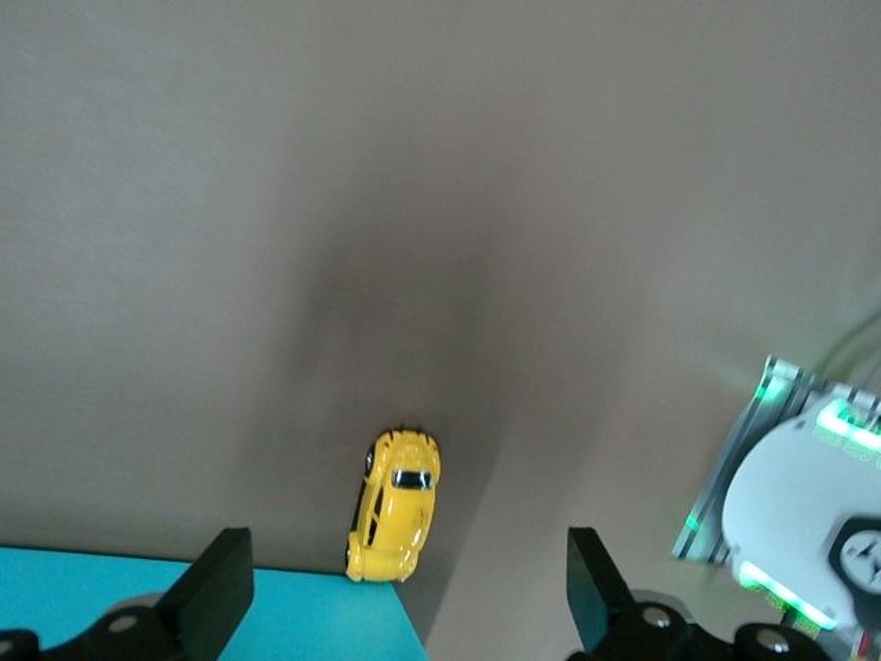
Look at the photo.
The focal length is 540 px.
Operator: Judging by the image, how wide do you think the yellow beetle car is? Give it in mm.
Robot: In reality, the yellow beetle car is 49 mm wide.
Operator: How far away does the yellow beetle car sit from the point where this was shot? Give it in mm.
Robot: Looking through the camera, the yellow beetle car is about 332 mm away.
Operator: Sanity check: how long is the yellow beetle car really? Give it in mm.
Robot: The longest measurement of the yellow beetle car is around 104 mm.
